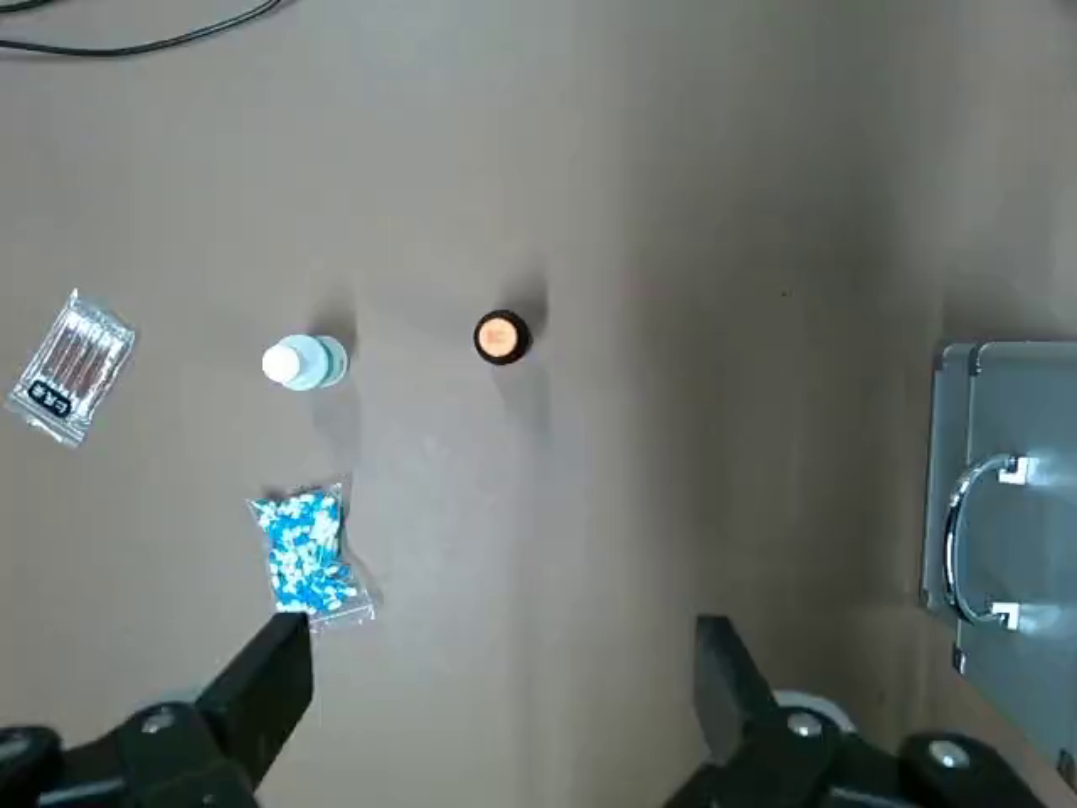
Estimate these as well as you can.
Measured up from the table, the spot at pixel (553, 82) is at 0.0 inches.
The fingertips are 17.8 inches off the table.
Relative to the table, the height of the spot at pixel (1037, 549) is 7.8 inches.
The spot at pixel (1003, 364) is 4.7 inches above the table.
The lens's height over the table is 23.7 inches.
